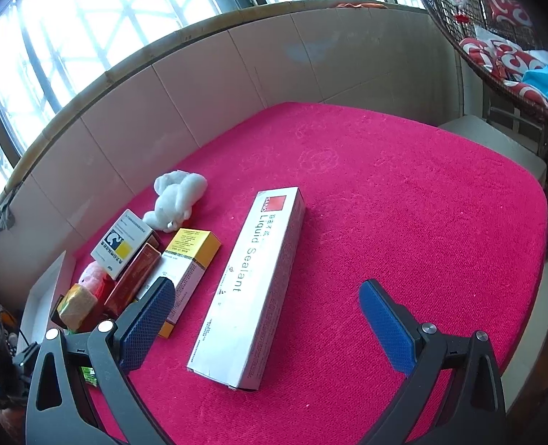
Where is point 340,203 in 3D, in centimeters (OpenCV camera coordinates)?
(6.4, -1.8, 20.7)

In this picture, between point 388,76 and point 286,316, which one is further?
point 388,76

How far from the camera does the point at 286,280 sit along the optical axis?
0.167m

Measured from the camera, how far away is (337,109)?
364 mm

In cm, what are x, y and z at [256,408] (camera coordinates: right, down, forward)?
(-1.0, 12.3, 10.9)

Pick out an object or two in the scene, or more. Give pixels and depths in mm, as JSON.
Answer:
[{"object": "stiff white cardboard sealant box", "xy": [251, 284], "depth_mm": 152}]

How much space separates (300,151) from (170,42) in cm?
42.8

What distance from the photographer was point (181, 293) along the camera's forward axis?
0.187m

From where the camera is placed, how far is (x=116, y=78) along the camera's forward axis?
1.090ft

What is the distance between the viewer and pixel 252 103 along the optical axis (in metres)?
0.494

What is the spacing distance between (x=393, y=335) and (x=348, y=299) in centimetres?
7.1

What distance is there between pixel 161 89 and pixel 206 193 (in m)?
0.289

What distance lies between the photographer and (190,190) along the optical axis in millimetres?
252

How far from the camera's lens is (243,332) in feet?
0.425

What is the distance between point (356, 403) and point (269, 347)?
0.236ft

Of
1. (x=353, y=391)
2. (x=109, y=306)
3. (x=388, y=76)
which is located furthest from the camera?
(x=388, y=76)

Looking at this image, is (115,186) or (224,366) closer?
(224,366)

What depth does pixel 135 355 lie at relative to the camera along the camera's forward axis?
0.061 metres
